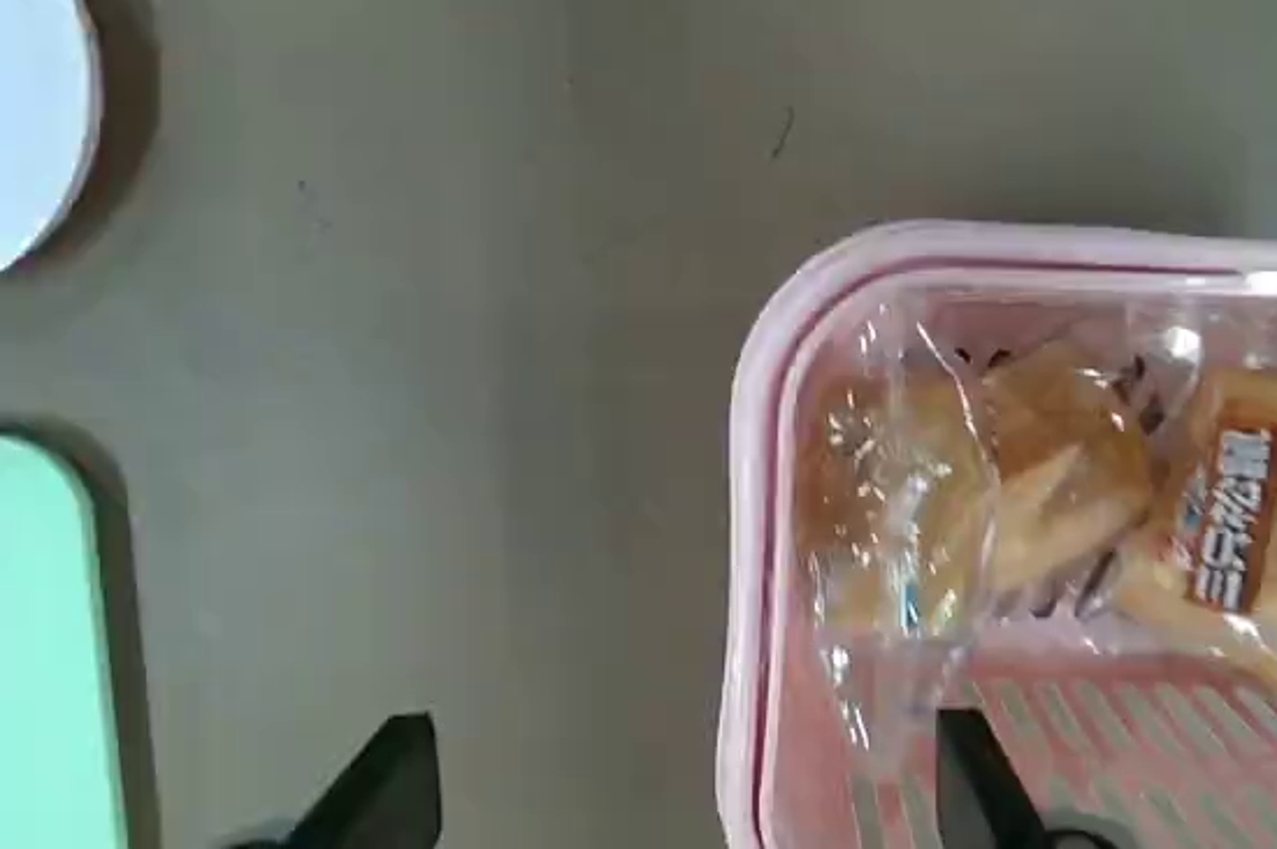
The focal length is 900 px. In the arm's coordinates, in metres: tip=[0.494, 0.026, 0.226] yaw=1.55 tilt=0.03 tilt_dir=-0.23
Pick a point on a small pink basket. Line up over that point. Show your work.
Small pink basket: pixel (1171, 752)
Going straight down, the gripper lands at: (728, 462)
Gap right in the image ≈ 0.162 m
Gap up in the image ≈ -0.096 m
Image right, in the arm's axes = (cos(yaw), sin(yaw)) = (cos(1.55), sin(1.55)) = (0.021, 1.000)
Image up, in the arm's axes = (-sin(yaw), cos(yaw)) = (-1.000, 0.021)
Move = gap right · image right + gap up · image up = 0.162 · (0.021, 1.000) + (-0.096) · (-1.000, 0.021) = (0.099, 0.160) m
Goal = tip + move = (0.494, 0.026) + (0.099, 0.160) = (0.593, 0.186) m
Length of the move = √(0.099² + 0.160²) = 0.188 m
Lined up already (within 0.02 m)? 0.188 ≥ 0.02, so no
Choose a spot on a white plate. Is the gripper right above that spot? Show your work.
White plate: pixel (47, 38)
Going straight down, the gripper lands at: (728, 462)
Gap right in the image ≈ -0.258 m
Gap up in the image ≈ 0.168 m
Image right, in the arm's axes = (cos(yaw), sin(yaw)) = (cos(1.55), sin(1.55)) = (0.021, 1.000)
Image up, in the arm's axes = (-sin(yaw), cos(yaw)) = (-1.000, 0.021)
Move = gap right · image right + gap up · image up = -0.258 · (0.021, 1.000) + 0.168 · (-1.000, 0.021) = (-0.173, -0.254) m
Goal = tip + move = (0.494, 0.026) + (-0.173, -0.254) = (0.321, -0.228) m
Length of the move = √((-0.173)² + (-0.254)²) = 0.307 m
Lined up (within 0.02 m)? 0.307 ≥ 0.02, so no
